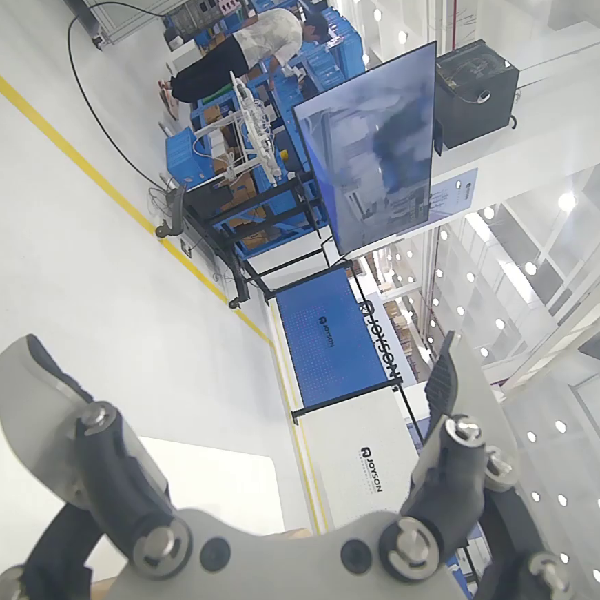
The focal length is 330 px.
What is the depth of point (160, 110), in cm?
283.1
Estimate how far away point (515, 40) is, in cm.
339.4
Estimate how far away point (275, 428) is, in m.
2.88
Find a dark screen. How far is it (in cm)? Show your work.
Location: (375, 160)
Edges: (314, 173), (432, 135)
Size in the image = √((432 - 314)² + (173 - 135)²) = 124 px
True size ≈ 79.6 cm
Distance from the camera = focal length × true size / size in the image = 330 × 79.6 / 124 = 211.8 cm
